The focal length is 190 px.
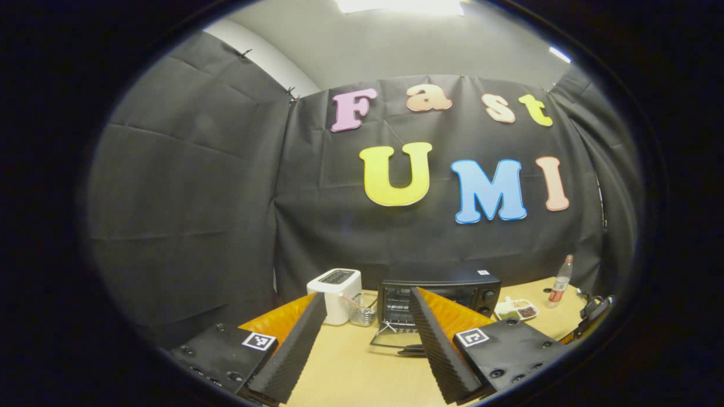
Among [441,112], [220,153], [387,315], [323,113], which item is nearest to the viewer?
[387,315]

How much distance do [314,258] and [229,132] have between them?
2.923 feet

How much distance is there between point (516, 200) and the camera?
2.111 feet

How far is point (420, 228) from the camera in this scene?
77.3 centimetres

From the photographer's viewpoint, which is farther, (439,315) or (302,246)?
(302,246)

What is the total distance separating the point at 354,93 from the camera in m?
1.095

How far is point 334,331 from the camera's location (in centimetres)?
46.3

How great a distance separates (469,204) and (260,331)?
84.0 centimetres

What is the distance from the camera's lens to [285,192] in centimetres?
98.6

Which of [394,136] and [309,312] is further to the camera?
[394,136]

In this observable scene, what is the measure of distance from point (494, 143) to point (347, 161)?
78.0cm

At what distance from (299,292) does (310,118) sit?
1.265 metres

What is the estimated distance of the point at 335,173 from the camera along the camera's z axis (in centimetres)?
96.1

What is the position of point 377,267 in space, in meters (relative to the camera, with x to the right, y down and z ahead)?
(0.072, 0.331, 0.809)

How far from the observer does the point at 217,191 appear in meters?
0.657

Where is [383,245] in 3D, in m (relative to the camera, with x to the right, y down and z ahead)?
(0.097, 0.213, 0.812)

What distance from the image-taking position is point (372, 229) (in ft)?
2.733

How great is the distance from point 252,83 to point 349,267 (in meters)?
1.447

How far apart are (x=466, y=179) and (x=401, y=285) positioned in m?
0.593

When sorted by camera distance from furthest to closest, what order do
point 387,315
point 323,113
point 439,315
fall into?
point 323,113 > point 387,315 > point 439,315

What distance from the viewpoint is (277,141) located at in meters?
1.070

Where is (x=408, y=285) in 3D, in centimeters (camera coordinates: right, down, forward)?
(12.6, 25.2, 45.2)
